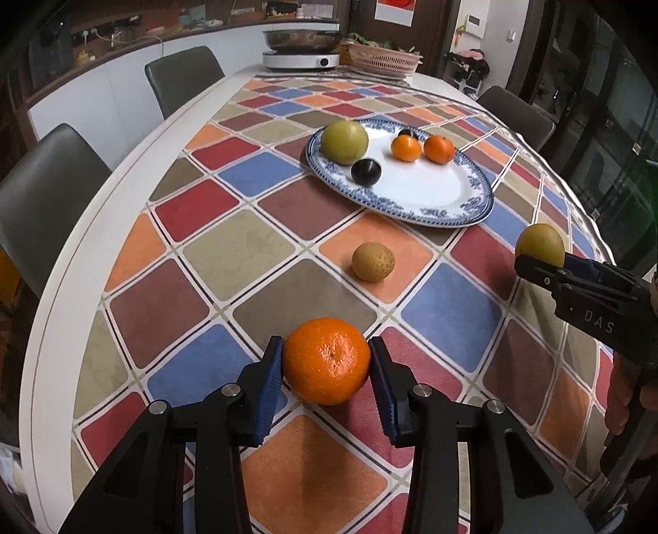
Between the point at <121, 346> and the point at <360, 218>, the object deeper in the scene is the point at <360, 218>.
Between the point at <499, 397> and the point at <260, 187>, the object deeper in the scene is the point at <260, 187>.
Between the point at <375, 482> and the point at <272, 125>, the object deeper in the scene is the point at <272, 125>.
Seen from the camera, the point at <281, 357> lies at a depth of 4.2 in.
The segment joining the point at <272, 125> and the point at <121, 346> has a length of 12.8 in.
